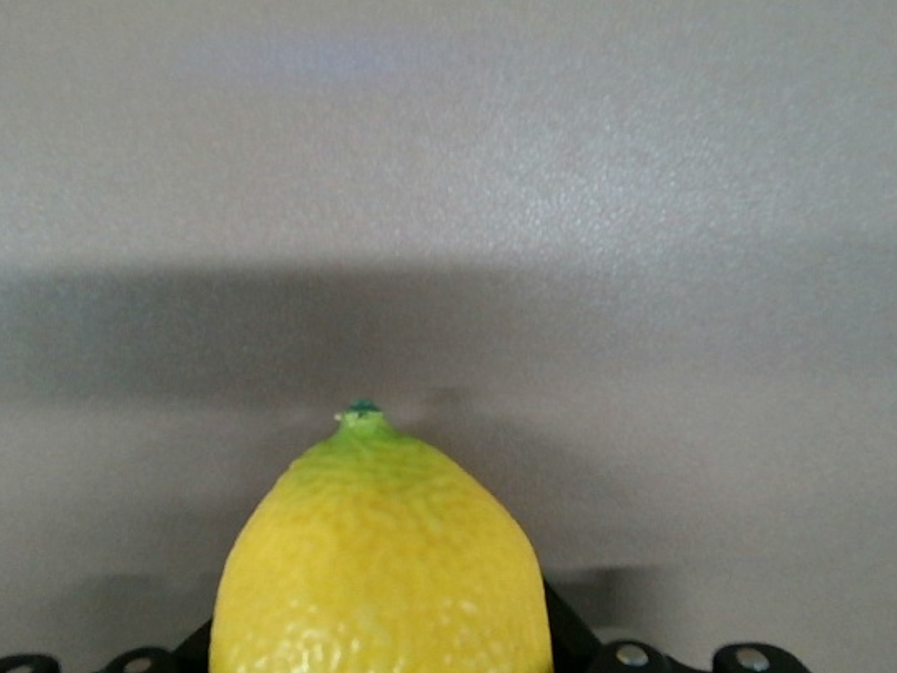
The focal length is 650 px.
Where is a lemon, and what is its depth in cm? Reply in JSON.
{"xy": [382, 607], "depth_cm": 8.8}
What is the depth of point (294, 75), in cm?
13.0
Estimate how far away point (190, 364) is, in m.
0.137
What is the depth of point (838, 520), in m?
0.142
